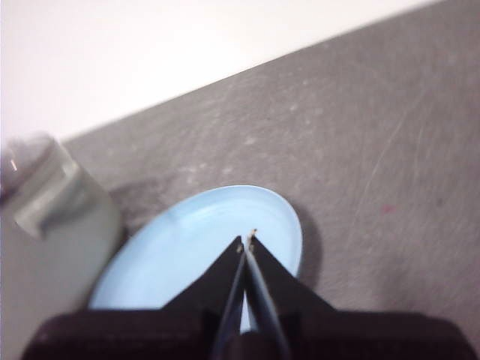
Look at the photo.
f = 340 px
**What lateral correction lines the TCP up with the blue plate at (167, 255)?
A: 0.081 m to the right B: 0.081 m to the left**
B

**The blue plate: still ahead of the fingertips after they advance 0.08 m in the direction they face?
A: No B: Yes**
B

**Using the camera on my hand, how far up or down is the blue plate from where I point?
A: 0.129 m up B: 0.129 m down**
B

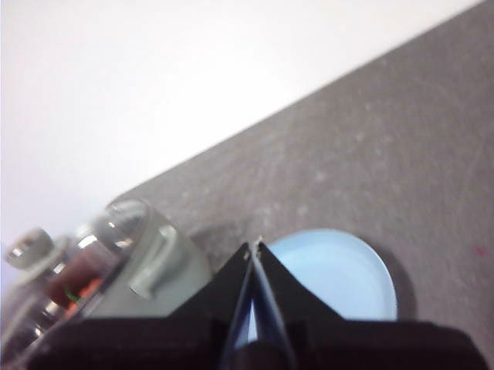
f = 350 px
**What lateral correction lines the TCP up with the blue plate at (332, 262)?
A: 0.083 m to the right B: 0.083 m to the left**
A

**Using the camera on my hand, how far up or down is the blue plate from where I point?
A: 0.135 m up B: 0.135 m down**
B

